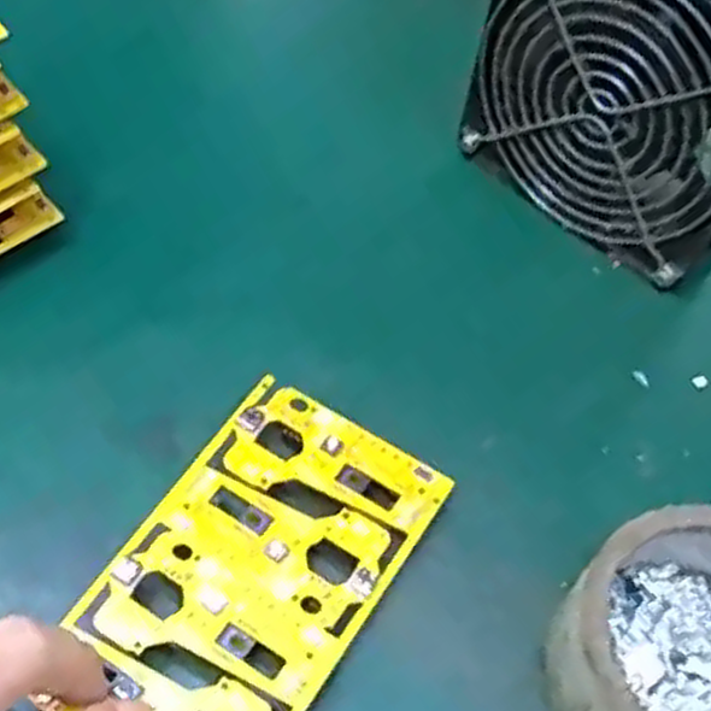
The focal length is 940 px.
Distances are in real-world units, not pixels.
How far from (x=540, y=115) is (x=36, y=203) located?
206 mm

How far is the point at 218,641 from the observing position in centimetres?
29.0

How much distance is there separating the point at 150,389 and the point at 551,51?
0.201 m

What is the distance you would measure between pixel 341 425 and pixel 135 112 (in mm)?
228

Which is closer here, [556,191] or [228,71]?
[556,191]

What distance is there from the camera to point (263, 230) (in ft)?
1.387

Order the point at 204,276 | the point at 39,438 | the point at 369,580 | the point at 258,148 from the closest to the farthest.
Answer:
the point at 369,580, the point at 39,438, the point at 204,276, the point at 258,148

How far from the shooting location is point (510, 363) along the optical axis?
0.387m

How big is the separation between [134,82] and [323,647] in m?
0.320

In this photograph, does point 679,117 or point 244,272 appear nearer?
point 679,117

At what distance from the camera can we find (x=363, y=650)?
1.022 ft

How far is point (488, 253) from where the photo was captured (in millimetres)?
415

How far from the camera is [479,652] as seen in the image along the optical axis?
31.3 cm

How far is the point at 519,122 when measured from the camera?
15.93 inches

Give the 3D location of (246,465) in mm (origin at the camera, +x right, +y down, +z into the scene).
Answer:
(-38, 38, 324)

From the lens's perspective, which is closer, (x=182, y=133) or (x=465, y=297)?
(x=465, y=297)

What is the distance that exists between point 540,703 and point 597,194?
20.3cm

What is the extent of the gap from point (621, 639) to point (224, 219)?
0.786ft

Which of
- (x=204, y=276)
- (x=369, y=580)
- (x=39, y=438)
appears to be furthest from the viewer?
(x=204, y=276)

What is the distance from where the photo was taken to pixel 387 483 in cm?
32.7

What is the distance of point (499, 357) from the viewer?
389mm

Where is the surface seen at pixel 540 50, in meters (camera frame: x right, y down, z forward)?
(0.070, -0.117, 0.380)

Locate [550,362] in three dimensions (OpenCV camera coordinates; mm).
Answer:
(78, 3, 389)
